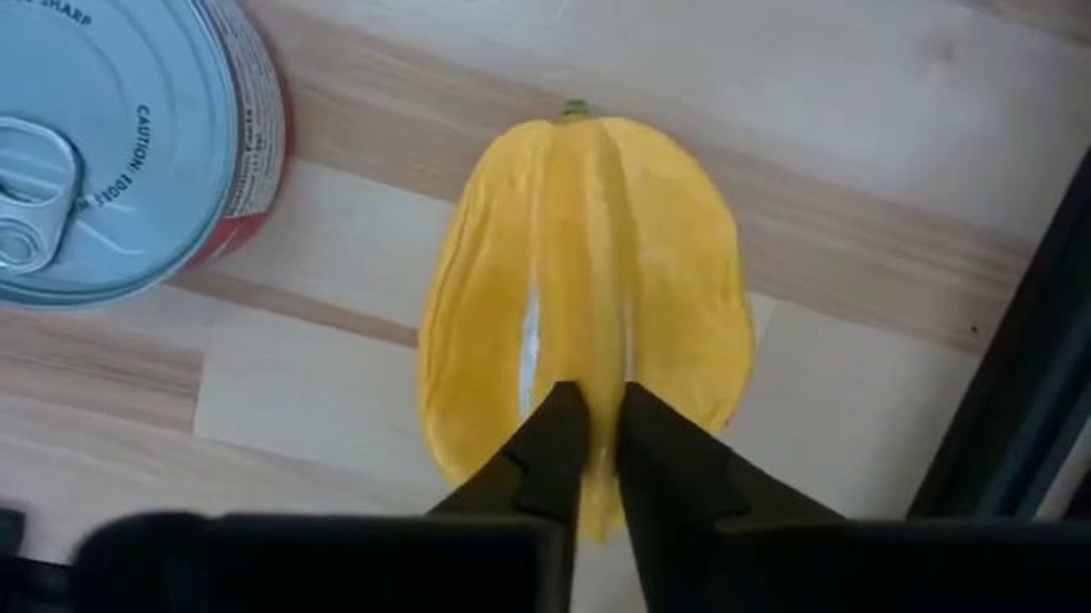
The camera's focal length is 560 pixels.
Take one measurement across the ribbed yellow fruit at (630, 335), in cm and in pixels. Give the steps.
Real span ≈ 7.0 cm
Edges: (440, 261), (745, 380)
Apparent span = √((745 - 440)² + (380 - 261)²) = 327 px
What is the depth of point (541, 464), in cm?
7.0
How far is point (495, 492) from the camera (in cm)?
6.3
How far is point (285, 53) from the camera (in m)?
0.140
